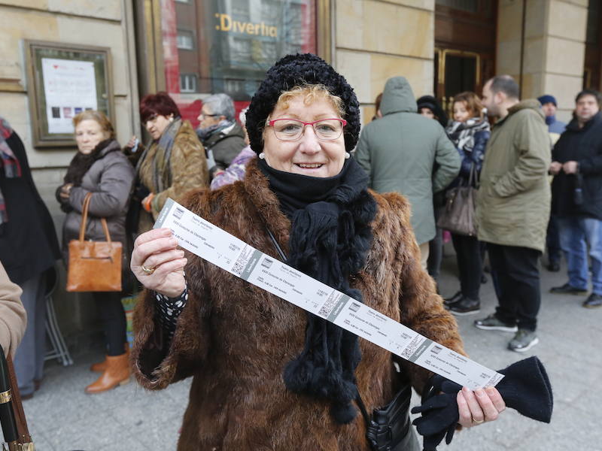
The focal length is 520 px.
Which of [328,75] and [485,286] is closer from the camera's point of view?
[328,75]

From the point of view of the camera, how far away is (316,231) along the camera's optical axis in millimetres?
1432

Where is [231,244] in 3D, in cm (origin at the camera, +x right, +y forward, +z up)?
(-17, 129, -5)

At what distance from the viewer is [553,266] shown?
21.6 feet

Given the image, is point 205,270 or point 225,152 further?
point 225,152

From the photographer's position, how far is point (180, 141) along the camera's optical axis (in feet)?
11.8

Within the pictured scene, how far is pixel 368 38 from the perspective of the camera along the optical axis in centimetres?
602

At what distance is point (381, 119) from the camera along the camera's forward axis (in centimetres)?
437

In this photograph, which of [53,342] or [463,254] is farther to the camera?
[463,254]

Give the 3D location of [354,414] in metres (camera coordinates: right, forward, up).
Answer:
(0.15, 1.46, -0.53)

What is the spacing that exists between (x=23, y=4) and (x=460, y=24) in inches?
240

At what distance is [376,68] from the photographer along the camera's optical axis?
614cm

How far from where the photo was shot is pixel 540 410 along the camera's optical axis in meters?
1.37

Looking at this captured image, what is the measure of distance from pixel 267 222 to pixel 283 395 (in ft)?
1.60

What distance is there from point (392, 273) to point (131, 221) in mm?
2736

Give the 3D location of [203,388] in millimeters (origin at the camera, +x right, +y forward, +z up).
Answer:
(-292, 1565, -490)

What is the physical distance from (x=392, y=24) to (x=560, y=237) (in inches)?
123

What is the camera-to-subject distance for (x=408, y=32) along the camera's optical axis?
6.41 m

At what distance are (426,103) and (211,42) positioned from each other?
225cm

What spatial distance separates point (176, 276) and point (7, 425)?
549 mm

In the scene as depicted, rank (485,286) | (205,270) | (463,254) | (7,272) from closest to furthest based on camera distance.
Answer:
(205,270)
(7,272)
(463,254)
(485,286)

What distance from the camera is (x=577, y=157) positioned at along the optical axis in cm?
533

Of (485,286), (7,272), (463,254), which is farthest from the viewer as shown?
(485,286)
